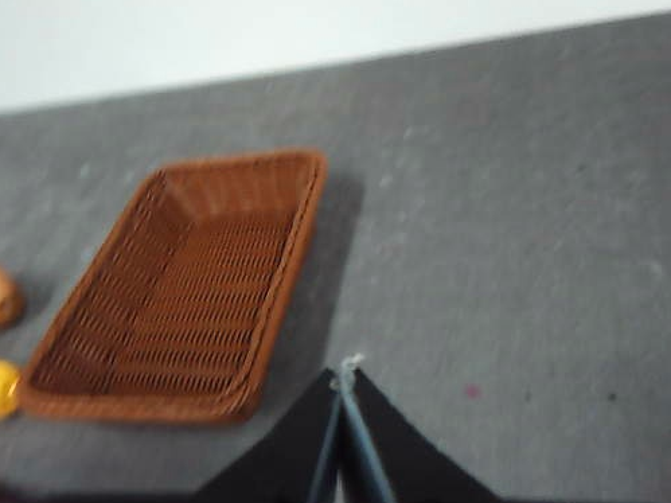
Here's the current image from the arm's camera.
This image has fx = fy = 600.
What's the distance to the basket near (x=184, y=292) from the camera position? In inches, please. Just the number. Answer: 21.9
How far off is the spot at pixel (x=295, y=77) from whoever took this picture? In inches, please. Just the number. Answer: 31.8
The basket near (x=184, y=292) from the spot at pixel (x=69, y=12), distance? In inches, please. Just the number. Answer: 19.9
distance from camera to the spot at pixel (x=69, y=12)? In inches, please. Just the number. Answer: 32.9
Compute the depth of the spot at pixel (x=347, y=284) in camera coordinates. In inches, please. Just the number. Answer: 20.4
